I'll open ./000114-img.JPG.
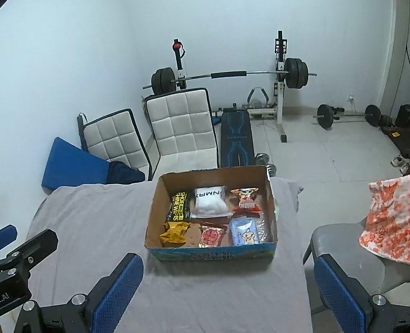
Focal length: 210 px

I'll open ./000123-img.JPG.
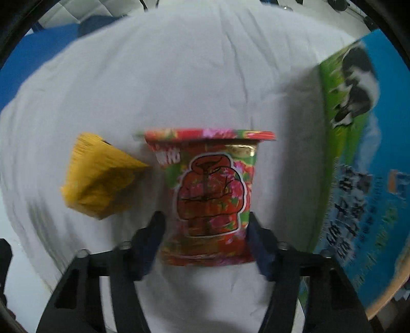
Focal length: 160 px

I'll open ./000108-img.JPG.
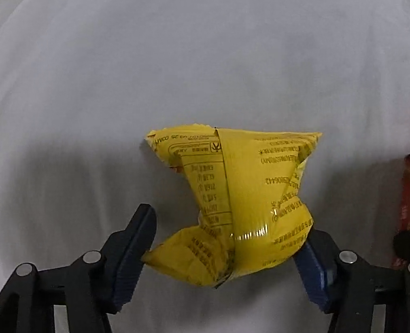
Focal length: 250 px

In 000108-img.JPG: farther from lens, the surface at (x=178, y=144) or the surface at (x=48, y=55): surface at (x=48, y=55)
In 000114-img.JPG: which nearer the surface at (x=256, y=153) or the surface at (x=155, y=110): surface at (x=155, y=110)
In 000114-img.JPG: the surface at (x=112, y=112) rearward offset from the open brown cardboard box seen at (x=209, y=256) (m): 1.1
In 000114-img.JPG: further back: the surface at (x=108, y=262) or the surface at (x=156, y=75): surface at (x=156, y=75)
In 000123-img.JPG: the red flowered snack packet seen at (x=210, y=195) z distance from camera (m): 0.1
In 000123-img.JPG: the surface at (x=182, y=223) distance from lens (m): 0.1
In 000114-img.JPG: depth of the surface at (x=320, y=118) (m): 2.1
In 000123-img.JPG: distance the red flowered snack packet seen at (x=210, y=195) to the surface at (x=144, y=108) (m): 0.1
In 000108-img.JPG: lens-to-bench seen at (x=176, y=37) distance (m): 0.1
